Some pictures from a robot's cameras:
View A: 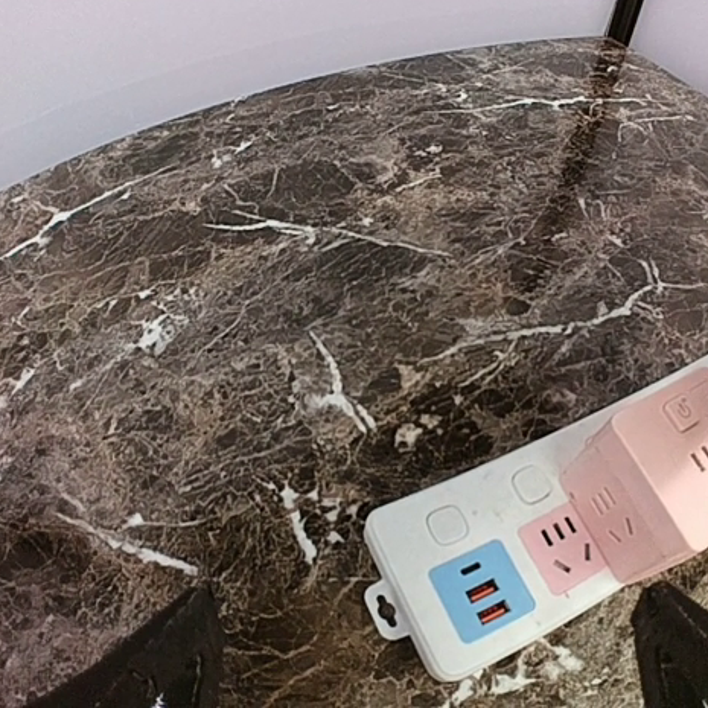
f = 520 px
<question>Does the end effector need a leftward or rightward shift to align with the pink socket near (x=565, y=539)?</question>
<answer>right</answer>
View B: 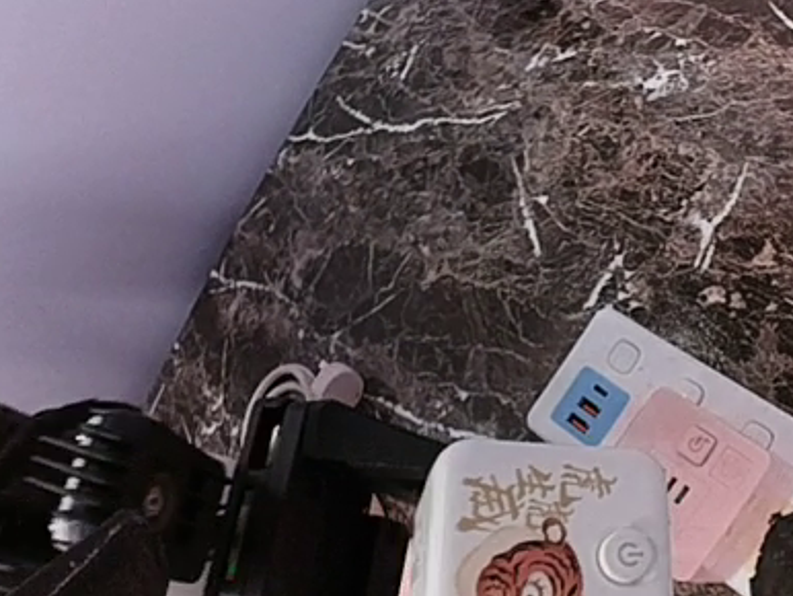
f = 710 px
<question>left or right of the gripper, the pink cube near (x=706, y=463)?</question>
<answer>right</answer>
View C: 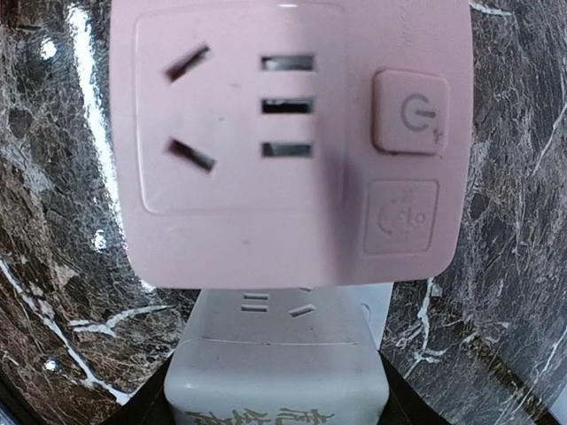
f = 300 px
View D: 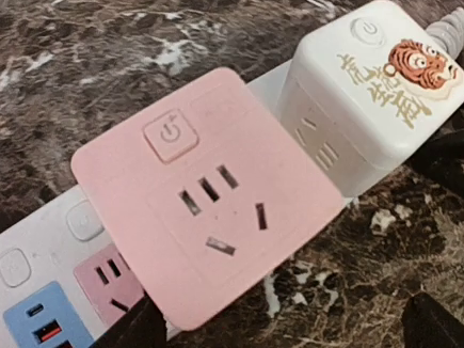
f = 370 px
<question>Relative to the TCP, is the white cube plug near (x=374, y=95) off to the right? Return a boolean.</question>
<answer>true</answer>
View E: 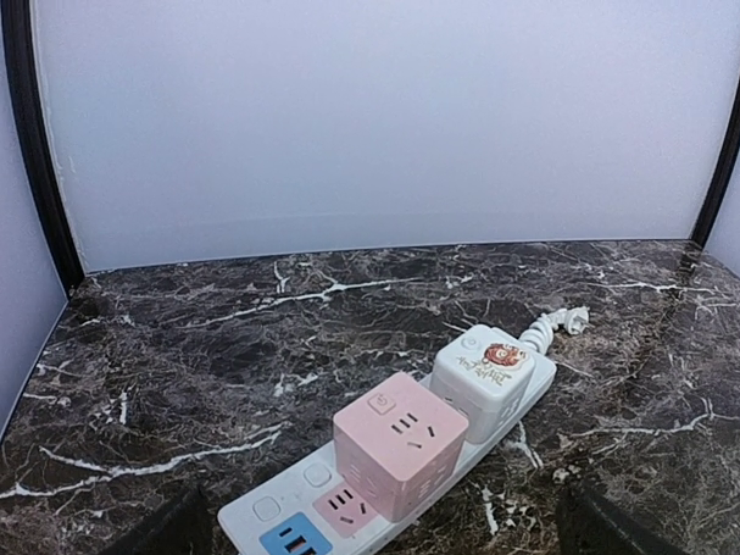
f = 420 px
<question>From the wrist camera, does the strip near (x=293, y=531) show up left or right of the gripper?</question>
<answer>left</answer>
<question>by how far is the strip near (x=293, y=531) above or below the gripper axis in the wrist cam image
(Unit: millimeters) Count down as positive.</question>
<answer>137</answer>
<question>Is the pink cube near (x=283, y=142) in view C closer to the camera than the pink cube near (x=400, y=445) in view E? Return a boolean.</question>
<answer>true</answer>
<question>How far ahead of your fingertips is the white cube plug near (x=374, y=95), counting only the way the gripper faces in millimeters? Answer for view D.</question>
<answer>52</answer>
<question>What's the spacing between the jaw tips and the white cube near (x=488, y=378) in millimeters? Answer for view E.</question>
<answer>183</answer>
